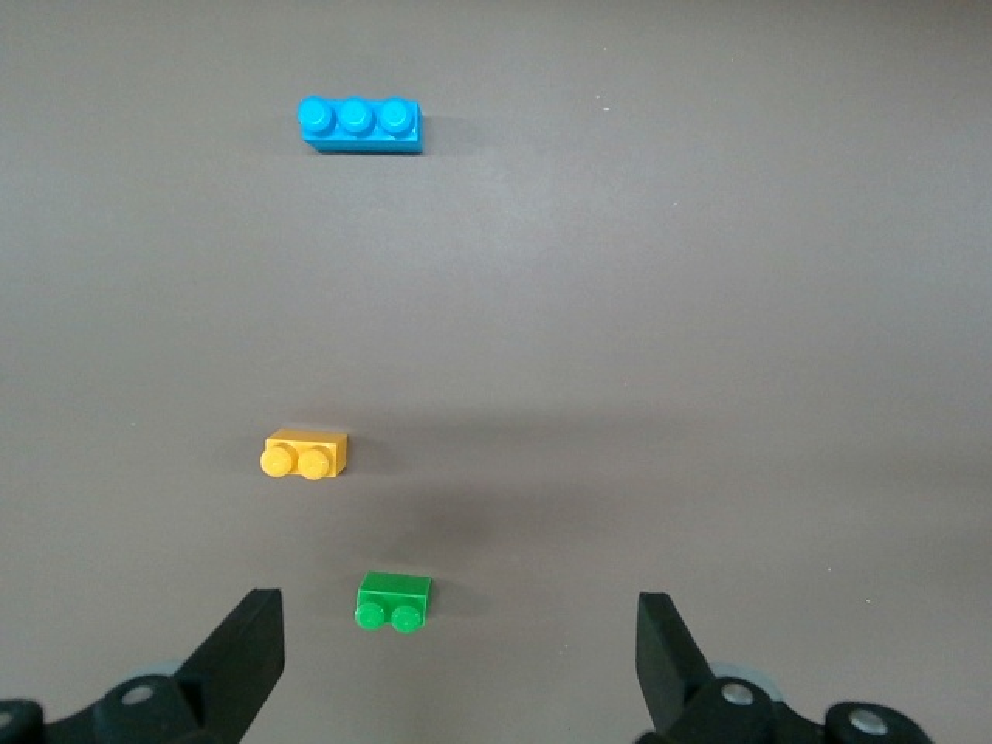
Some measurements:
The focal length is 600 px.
Operator question: how far should I jog the arm left/right and up/down to center on the block @ x=335, y=124?
=> 12.2 cm to the left, 23.6 cm up
how much left or right till im lined up with the green two-stud brick @ x=391, y=597
=> 9.0 cm to the left
how far ahead along the gripper direction is the block @ x=335, y=124
=> 33.2 cm
